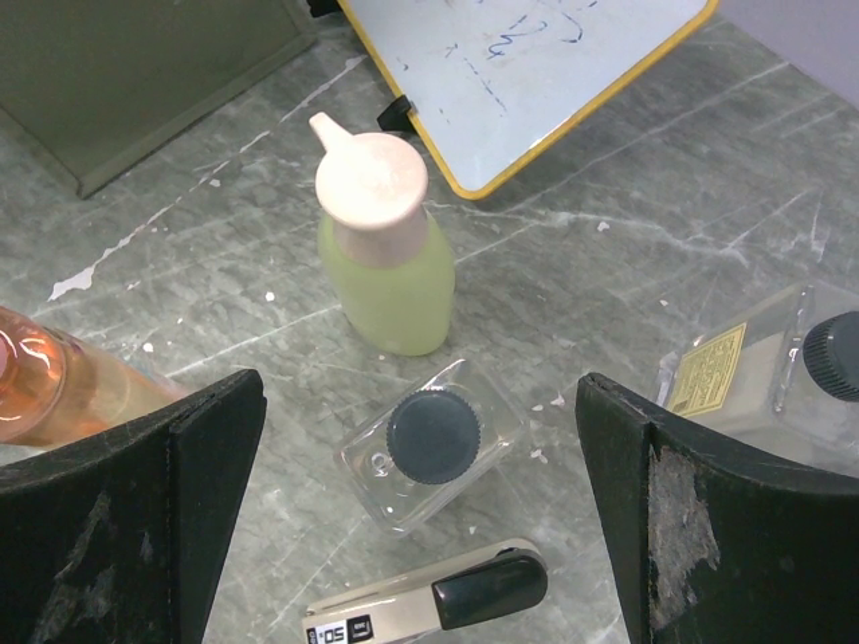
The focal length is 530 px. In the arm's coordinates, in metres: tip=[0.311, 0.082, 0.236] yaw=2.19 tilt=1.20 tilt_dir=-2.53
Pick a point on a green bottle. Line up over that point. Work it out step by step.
Green bottle: at (385, 255)
Where the gripper would land: (429, 405)
Gap right in the picture ≈ -0.021 m
Gap up in the picture ≈ 0.074 m
Picture right, in the arm's axes = (cos(yaw), sin(yaw)) = (cos(2.19), sin(2.19)) = (-0.580, 0.814)
Picture up, in the arm's axes = (-sin(yaw), cos(yaw)) = (-0.814, -0.580)
Move = gap right × picture right + gap up × picture up = -0.021 × (-0.580, 0.814) + 0.074 × (-0.814, -0.580) = (-0.048, -0.060) m
Target = tip + move = (0.311, 0.082) + (-0.048, -0.060) = (0.263, 0.022) m
Length of the move = √((-0.048)² + (-0.060)²) = 0.077 m
Lined up before moving (within 0.02 m)? 0.077 ≥ 0.02, so no
